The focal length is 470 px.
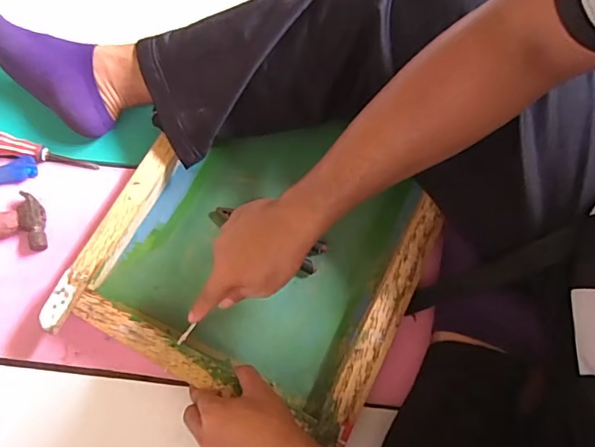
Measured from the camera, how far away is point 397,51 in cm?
51.2

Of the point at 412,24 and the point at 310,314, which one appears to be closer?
the point at 412,24

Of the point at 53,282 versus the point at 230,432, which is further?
the point at 53,282

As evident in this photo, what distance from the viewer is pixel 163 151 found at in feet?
1.973

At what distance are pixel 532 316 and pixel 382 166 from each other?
0.786ft

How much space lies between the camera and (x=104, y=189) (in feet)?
2.013

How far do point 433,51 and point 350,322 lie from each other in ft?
1.045

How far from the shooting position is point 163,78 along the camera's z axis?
589 millimetres

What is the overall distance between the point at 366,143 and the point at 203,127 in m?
0.234

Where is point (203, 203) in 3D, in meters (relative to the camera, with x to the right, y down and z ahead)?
(-0.127, -0.027, 0.615)

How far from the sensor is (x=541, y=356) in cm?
51.1

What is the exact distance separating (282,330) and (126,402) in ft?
0.671

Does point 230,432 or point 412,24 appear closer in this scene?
point 230,432

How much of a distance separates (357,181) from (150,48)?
354 millimetres

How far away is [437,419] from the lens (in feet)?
1.679

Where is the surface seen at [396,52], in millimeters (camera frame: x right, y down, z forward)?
(98, -176, 514)

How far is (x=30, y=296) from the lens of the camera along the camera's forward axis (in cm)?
55.6

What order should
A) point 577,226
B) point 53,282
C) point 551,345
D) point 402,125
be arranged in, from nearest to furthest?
1. point 402,125
2. point 577,226
3. point 551,345
4. point 53,282

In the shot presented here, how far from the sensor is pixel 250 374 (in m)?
0.499

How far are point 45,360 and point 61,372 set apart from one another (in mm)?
27

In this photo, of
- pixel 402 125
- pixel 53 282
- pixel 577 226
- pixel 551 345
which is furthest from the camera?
pixel 53 282

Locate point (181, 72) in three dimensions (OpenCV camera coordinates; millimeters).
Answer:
(-148, -188, 582)

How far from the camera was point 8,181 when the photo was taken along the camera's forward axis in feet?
1.936
